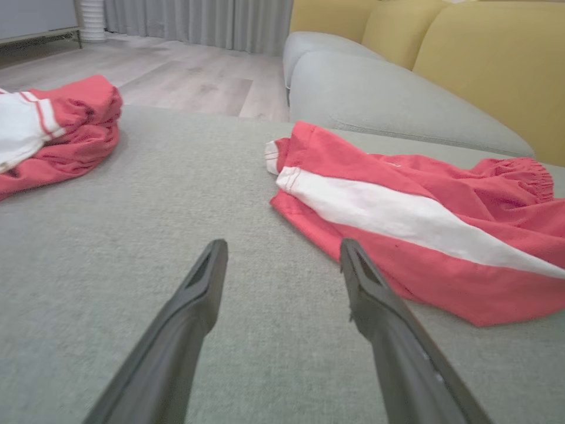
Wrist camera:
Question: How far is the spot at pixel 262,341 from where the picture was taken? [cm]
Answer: About 16.1 cm.

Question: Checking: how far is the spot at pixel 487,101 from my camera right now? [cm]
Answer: About 94.3 cm.

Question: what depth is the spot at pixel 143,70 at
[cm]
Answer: About 202.5 cm.

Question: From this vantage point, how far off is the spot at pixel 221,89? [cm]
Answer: About 192.8 cm.

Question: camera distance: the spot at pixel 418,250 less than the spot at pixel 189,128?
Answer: Yes.

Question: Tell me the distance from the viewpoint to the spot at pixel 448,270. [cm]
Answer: About 17.5 cm.

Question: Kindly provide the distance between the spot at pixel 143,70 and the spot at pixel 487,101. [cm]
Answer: About 206.3 cm.

